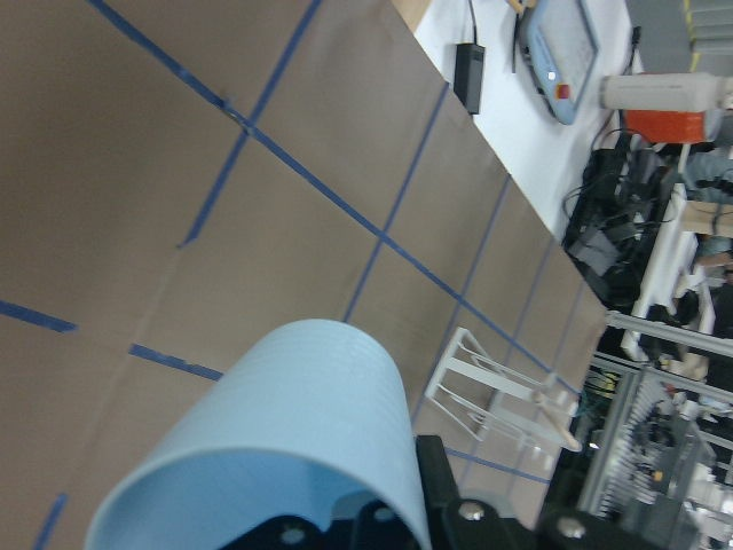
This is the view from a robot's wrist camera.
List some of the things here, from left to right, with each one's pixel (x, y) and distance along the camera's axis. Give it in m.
black power adapter: [470, 56], 0.826 m
orange box: [656, 126], 1.349 m
white plastic bottle: [690, 92], 1.174 m

